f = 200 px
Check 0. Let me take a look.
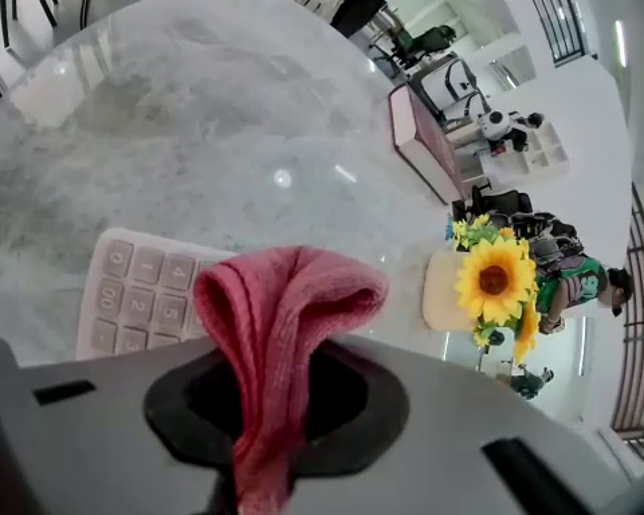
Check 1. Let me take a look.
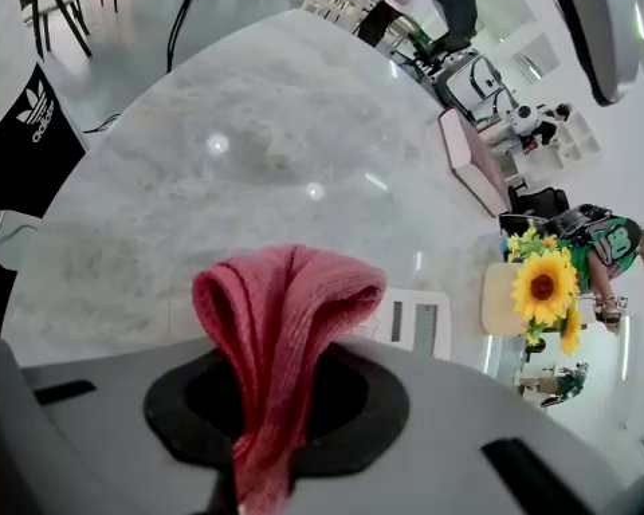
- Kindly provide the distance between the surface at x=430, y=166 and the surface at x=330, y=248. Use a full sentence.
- The distance from the surface at x=430, y=166 to the surface at x=330, y=248 is 9.1 inches.
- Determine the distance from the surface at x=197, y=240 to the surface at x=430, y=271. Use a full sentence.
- The 3D distance between the surface at x=197, y=240 and the surface at x=430, y=271 comes to 9.3 inches.
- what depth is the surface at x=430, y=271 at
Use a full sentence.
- The z-distance from the camera to the surface at x=430, y=271 is 9.1 inches.
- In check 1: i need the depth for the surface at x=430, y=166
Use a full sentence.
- The surface at x=430, y=166 sits 10.9 inches from the camera.
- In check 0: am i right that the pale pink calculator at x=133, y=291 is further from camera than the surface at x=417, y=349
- no
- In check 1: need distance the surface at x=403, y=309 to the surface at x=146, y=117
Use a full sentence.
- The vector from the surface at x=403, y=309 to the surface at x=146, y=117 has a length of 9.6 inches.
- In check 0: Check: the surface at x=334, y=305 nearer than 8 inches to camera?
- yes
